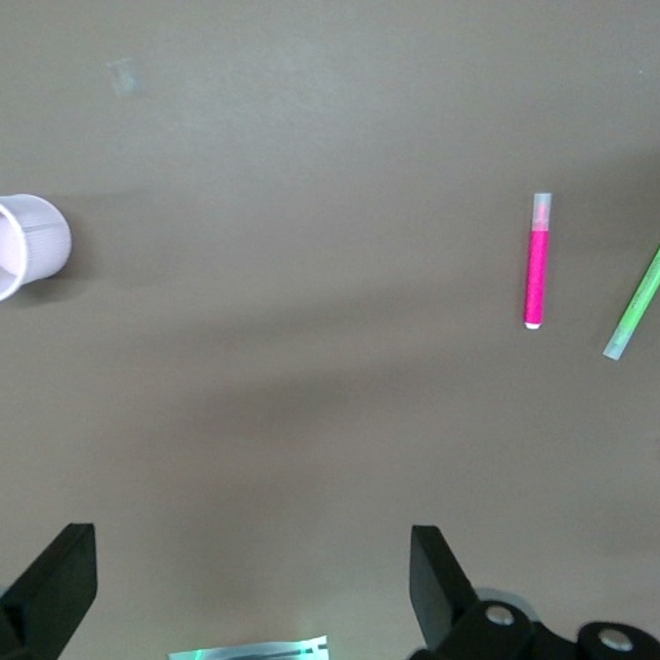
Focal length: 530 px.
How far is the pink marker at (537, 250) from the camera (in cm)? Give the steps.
Real size ≈ 13.2 cm
Opposite edges: (532, 329), (542, 193)
Size in the image = √((542 − 532)² + (329 − 193)²) = 136 px
Distance = focal length × real size / size in the image = 530 × 13.2 / 136 = 51.4 cm
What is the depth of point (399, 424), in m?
0.568
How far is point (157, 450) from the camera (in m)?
0.575
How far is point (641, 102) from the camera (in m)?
0.483
